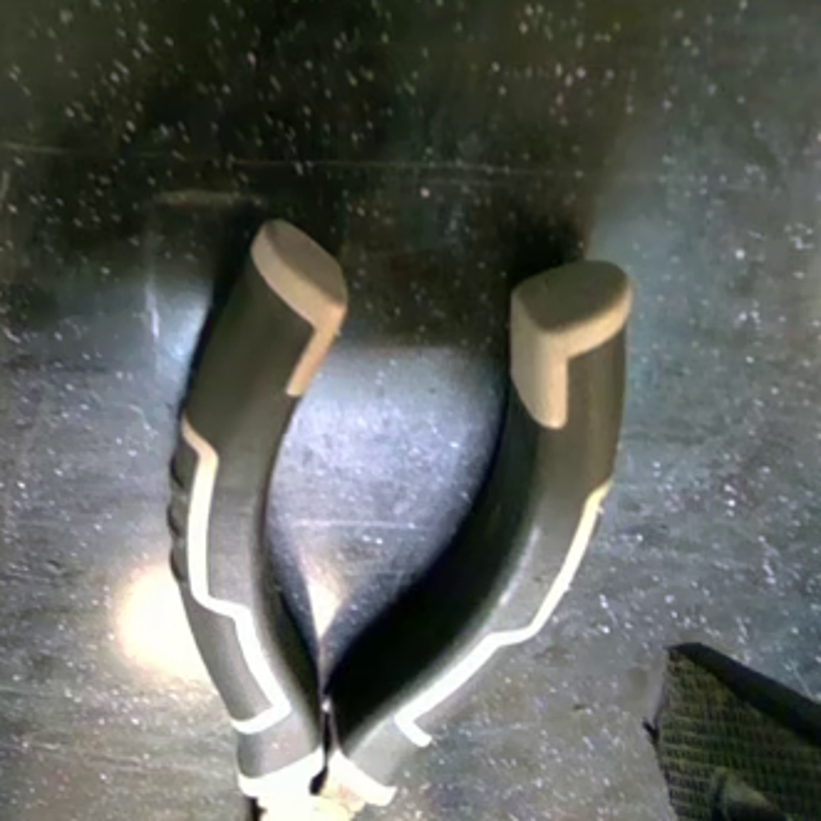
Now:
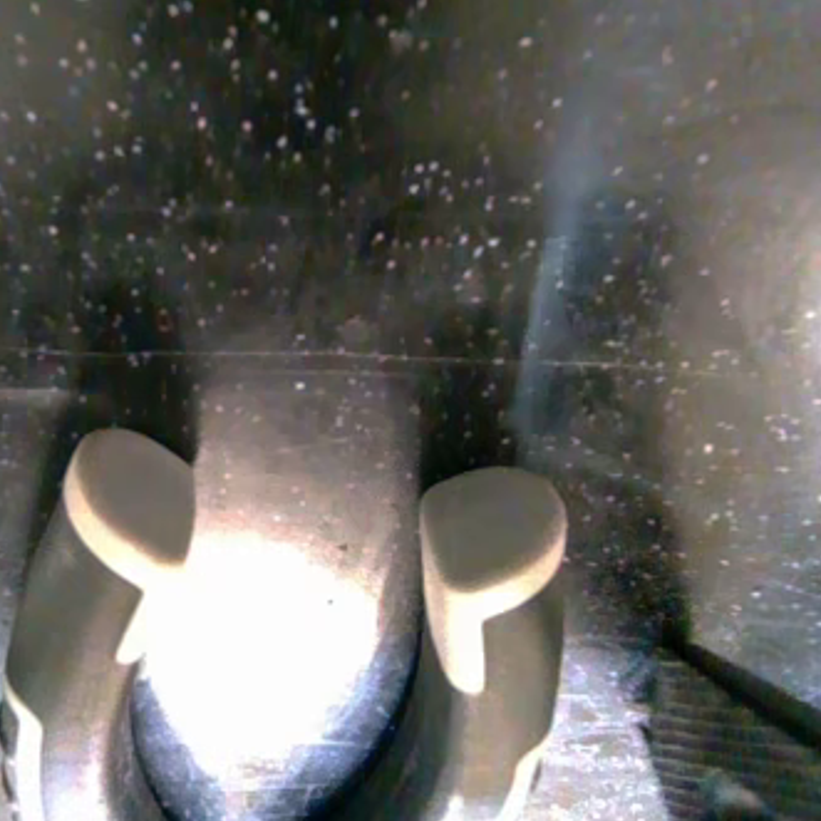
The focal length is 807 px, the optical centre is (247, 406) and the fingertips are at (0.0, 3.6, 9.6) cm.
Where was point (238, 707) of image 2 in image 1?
[347, 494]
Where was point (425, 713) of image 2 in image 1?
[508, 475]
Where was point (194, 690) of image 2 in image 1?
[314, 474]
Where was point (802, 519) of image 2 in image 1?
[812, 320]
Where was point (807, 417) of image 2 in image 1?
[819, 228]
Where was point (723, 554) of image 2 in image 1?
[748, 351]
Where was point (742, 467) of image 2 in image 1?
[766, 272]
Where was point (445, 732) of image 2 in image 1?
[530, 476]
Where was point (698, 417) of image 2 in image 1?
[732, 226]
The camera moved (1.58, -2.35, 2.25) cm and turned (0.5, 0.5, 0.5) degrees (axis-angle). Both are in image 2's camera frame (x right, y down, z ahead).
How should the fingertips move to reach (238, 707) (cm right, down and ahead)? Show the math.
In image 1: (347, 494)
Lens distortion: small
With the camera's turn undone = (347, 494) rotated by (-0.5, -0.5, -0.5) degrees = (341, 500)
Parallax in y = 500 - 707 = -207 px
Pixels from centre = 500 - 406 = 94 px
Depth = (focal length * move down - pixels from centre * move ahead) / parallax = (807 * (-2.35) - 94 * 2.25) / (-207) = (-1896.45 - 211.5) / (-207) = -2107.95 / (-207) = 10.2 cm
Right of the camera = (x - centre x) * depth / focal length = (238 - 247) * 10.2 / 807 = -0.1 cm
Down from the camera = (y - centre y) * depth / focal length = (707 - 406) * 10.2 / 807 = 3.8 cm
Offset = (right, down, depth) - fingertips = (-0.1, 3.8, 10.2) - (0.0, 3.6, 9.6) = (-0.1, 0.2, 0.6) cm
Would closing now pinch that exact spot? yes
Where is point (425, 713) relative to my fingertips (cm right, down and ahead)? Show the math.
In image 1: (508, 475)
Lens distortion: small
With the camera's turn undone = (508, 475) rotated by (-0.5, -0.5, -0.5) degrees = (501, 480)
Parallax in y = 480 - 713 = -233 px
Pixels from centre = 480 - 406 = 74 px
Depth = (focal length * move down - pixels from centre * move ahead) / parallax = (807 * (-2.35) - 74 * 2.25) / (-233) = (-1896.45 - 166.5) / (-233) = -2062.95 / (-233) = 8.9 cm
Right of the camera = (x - centre x) * depth / focal length = (425 - 247) * 8.9 / 807 = 2.0 cm
Down from the camera = (y - centre y) * depth / focal length = (713 - 406) * 8.9 / 807 = 3.4 cm
Offset = (right, down, depth) - fingertips = (2.0, 3.4, 8.9) - (0.0, 3.6, 9.6) = (2.0, -0.2, -0.7) cm
Would closing now pinch that exact spot? yes
